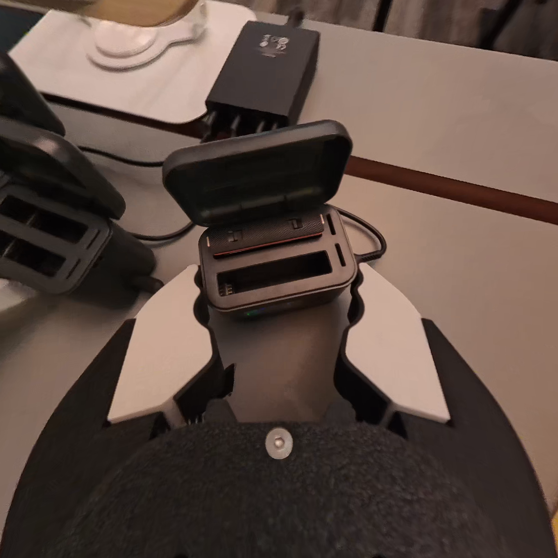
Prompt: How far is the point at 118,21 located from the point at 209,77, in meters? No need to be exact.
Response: 0.12 meters

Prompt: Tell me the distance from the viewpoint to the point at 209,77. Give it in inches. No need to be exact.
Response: 9 inches

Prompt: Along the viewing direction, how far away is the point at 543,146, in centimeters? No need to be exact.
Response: 19 centimeters

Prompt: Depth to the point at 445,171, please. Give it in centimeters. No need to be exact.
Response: 19 centimeters

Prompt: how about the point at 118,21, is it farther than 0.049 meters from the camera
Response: yep

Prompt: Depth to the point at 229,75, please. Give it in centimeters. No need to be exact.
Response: 19 centimeters

